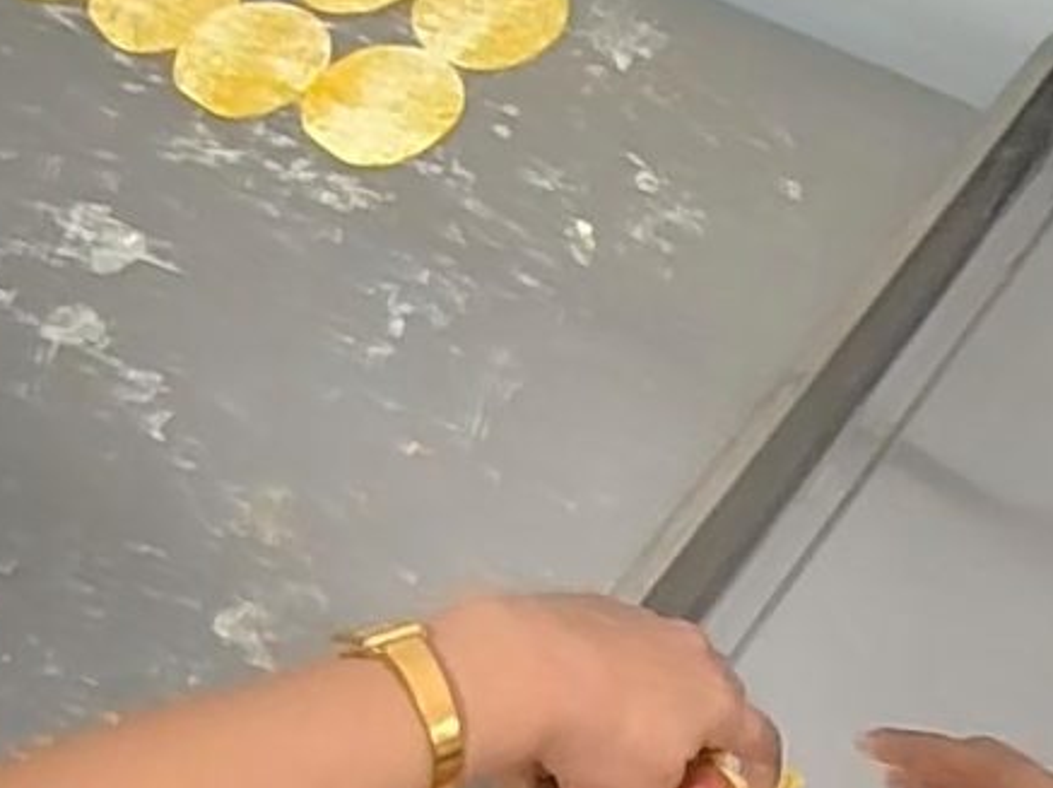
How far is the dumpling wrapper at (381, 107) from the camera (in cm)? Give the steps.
Opposite edges: (298, 104), (465, 104)
True size ≈ 9.0 cm
Size in pixels = 465 − 298 = 167 px
Focal length ≈ 1360 px
Depth = focal length × true size ÷ size in pixels = 1360 × 9.0 ÷ 167 = 73.3 cm
